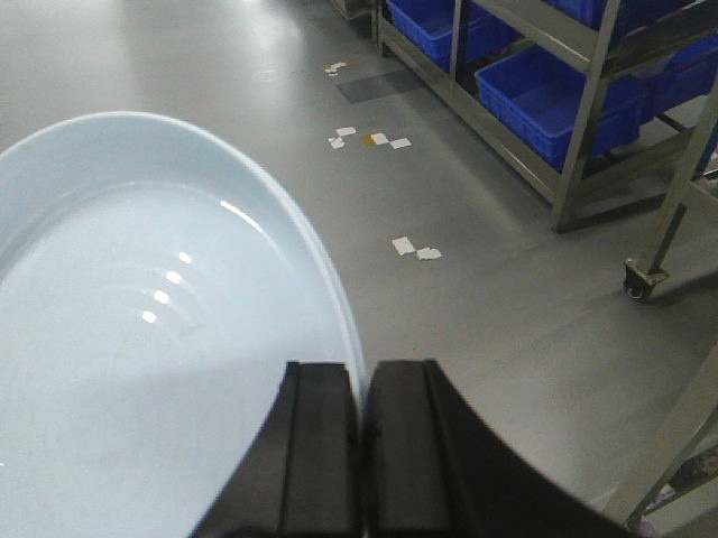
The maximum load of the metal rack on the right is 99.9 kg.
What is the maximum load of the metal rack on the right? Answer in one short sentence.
The maximum load of the metal rack is 99.9 kg.
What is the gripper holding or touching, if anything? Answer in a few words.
A pale bluish-white plate or dish
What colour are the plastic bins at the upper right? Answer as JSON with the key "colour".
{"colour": "blue"}
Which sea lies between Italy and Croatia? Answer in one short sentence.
The Adriatic Sea lies between Italy and Croatia.
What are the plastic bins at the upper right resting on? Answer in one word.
Shelves
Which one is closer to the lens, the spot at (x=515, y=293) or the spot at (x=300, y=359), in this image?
the spot at (x=300, y=359)
